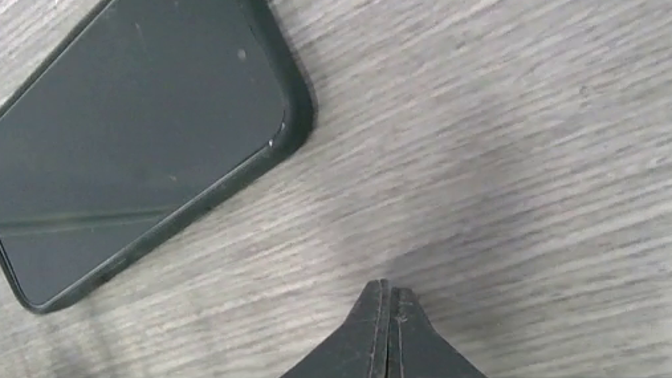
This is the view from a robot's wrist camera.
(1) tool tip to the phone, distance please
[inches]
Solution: 3.5
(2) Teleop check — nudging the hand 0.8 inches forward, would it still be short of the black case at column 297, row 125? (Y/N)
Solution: Y
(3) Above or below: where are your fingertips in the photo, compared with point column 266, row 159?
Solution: below
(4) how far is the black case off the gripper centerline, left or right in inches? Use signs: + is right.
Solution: -1.0
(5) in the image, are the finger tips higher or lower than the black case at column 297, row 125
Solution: lower
